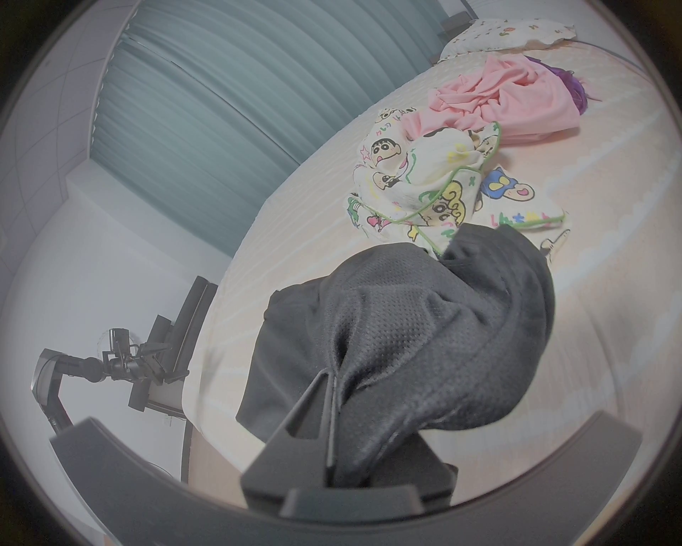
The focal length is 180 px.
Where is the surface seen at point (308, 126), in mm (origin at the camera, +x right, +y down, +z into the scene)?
(-252, -1146, 1190)

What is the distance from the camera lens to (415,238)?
0.151 m

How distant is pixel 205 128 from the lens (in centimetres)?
108.2

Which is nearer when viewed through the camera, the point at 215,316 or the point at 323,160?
the point at 215,316

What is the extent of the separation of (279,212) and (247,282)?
322 millimetres

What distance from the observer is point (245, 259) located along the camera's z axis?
2.309 feet

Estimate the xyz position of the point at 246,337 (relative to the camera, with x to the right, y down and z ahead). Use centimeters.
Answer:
(-19.2, 13.0, 34.1)

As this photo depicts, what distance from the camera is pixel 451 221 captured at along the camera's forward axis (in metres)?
0.128

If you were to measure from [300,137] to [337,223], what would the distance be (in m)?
1.412

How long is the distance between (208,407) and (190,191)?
2.140 metres

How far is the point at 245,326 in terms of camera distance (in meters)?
0.370

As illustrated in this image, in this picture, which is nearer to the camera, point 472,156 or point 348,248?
point 472,156

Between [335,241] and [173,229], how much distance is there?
260.0 centimetres

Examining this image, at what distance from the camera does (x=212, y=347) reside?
48.0cm

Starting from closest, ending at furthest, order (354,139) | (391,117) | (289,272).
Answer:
(391,117), (289,272), (354,139)

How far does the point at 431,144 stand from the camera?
0.400 feet

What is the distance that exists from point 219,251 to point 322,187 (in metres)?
2.363

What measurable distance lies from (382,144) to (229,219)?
2.154m

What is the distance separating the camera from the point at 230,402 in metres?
0.263

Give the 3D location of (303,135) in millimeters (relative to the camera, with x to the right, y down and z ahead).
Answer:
(-298, -1102, 1247)

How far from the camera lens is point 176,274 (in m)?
1.816

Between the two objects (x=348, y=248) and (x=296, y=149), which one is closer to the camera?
(x=348, y=248)

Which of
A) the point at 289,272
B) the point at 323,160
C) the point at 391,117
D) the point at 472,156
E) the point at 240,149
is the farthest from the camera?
the point at 240,149
